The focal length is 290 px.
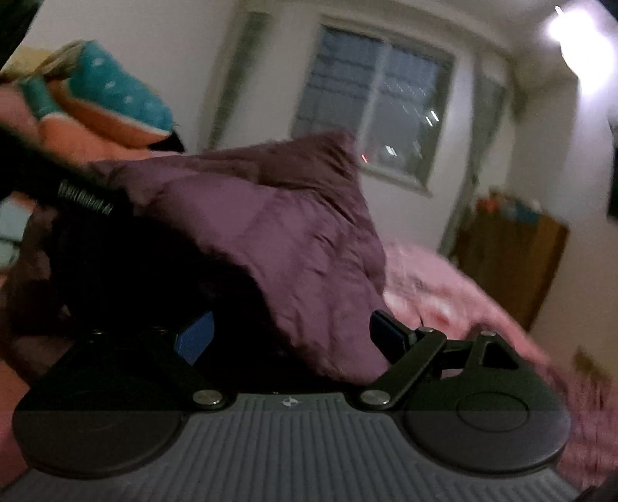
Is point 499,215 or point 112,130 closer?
point 112,130

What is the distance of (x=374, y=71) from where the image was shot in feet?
7.358

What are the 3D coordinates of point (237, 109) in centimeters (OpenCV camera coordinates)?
(-65.6, -137.7, 235.5)

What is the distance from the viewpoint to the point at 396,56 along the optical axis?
7.105ft

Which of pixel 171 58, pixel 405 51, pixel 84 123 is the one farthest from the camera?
pixel 405 51

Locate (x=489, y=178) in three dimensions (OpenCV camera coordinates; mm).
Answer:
(1603, -712, 2129)

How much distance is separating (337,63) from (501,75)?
1568 mm

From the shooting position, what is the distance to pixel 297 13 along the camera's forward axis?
2027 mm

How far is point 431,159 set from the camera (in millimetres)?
2244

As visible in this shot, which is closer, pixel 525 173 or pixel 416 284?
pixel 416 284

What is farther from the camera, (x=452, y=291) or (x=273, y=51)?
(x=273, y=51)

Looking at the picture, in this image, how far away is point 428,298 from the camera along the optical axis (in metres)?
0.637

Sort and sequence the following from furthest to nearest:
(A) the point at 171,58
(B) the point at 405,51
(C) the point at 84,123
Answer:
(B) the point at 405,51
(A) the point at 171,58
(C) the point at 84,123

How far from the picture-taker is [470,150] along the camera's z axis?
2.129 m

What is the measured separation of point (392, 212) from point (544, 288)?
1.407 meters

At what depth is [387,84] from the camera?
2.265 m

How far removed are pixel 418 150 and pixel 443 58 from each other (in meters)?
1.023

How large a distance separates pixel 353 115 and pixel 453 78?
102.8 centimetres

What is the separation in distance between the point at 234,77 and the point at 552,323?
3066 mm

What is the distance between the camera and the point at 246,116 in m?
2.366

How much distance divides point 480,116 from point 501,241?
1.211 metres

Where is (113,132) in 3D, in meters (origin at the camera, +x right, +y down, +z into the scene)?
(-0.644, -0.419, 0.725)

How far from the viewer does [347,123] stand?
7.884 feet
